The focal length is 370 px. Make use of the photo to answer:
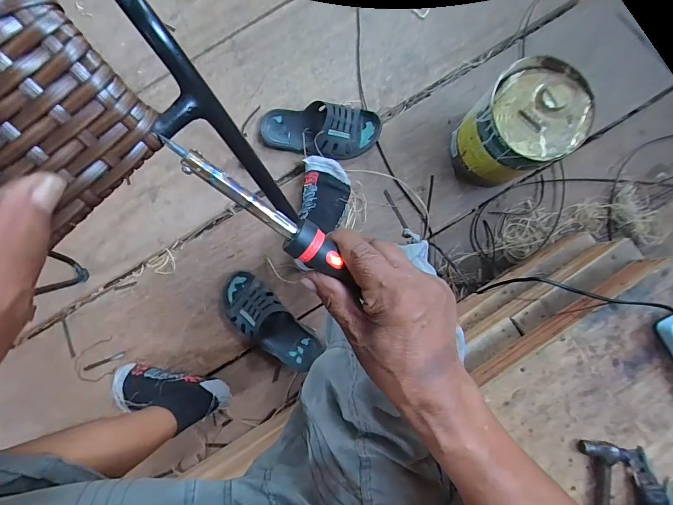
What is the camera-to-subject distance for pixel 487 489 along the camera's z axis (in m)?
0.23

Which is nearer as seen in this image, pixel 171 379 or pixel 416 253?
pixel 416 253

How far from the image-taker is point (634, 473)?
44.7cm

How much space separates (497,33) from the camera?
0.78m

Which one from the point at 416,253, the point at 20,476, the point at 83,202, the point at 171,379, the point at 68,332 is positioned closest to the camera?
the point at 83,202

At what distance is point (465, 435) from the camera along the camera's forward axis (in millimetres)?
226

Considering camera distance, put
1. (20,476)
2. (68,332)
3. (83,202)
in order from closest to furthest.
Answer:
1. (83,202)
2. (20,476)
3. (68,332)

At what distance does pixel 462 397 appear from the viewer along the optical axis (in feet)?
0.76

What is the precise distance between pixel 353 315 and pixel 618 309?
0.40 meters

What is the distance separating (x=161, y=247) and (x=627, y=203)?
3.175 ft

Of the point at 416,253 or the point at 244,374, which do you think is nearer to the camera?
the point at 416,253

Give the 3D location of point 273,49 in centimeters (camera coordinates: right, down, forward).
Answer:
(-13.2, -42.6, 77.3)

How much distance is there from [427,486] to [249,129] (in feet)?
2.30

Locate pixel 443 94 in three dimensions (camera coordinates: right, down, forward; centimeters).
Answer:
(23.0, -34.0, 78.9)

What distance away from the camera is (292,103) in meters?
0.79

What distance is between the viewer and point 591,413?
454mm

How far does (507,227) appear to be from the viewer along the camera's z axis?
78.5cm

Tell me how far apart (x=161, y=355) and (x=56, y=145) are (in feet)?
2.16

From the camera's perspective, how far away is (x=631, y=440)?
0.45m

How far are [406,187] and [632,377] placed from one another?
0.48 metres

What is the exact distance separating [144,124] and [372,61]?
0.71 meters

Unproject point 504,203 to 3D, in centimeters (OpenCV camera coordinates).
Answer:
(35.4, -10.3, 77.7)
